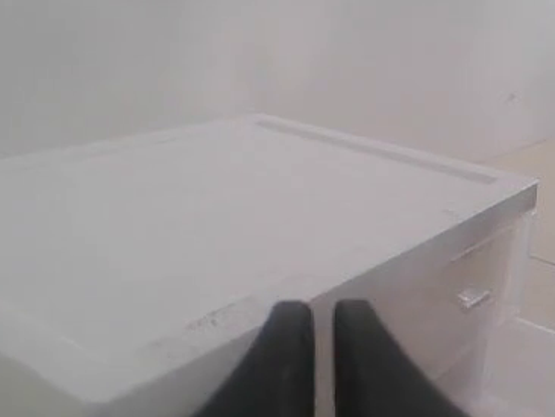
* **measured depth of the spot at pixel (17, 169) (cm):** 47
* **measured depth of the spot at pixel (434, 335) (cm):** 41
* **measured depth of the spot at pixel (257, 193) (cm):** 44
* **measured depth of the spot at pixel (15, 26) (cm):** 58
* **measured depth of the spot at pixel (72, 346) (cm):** 27
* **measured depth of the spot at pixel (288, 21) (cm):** 80
